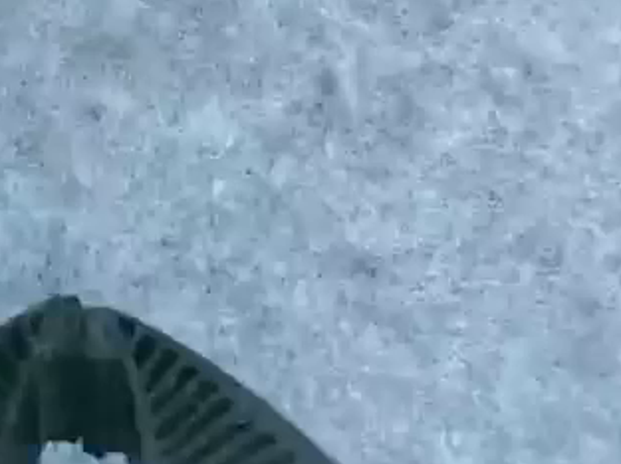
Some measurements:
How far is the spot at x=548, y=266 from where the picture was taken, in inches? Roughly 5.7 in.
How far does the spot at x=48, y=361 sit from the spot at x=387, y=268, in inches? Roughly 2.2 in.
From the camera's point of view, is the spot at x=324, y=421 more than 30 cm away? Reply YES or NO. NO.
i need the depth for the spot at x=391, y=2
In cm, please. Roughly 14.6 cm.
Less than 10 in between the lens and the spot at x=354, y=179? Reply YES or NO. YES.
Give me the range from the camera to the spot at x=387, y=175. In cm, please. Roughly 14.4 cm.
